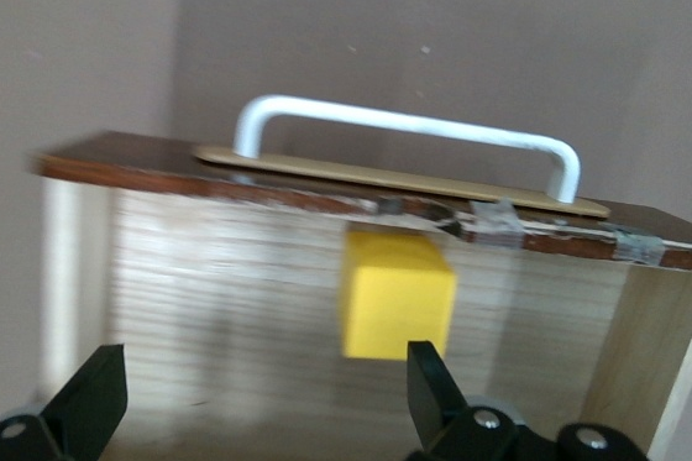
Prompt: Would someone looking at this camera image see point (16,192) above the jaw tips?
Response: Yes

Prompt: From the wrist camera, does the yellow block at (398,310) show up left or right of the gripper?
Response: Right

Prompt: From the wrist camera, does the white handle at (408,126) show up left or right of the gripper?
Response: Right

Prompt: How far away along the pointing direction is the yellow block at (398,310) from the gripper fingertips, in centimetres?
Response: 6 centimetres

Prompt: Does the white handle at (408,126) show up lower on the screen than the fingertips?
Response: No

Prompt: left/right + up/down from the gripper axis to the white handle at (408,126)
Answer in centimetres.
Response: Right by 6 centimetres; up by 8 centimetres

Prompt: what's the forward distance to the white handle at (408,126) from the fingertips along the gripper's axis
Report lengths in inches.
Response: 3 inches

